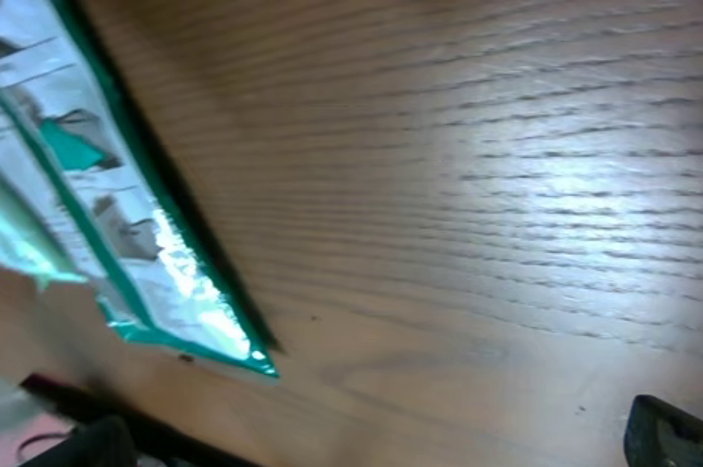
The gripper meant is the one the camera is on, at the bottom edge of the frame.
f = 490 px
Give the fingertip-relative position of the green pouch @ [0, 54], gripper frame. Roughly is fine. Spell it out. Left thirteen centimetres, up seven centimetres and forward twelve centimetres
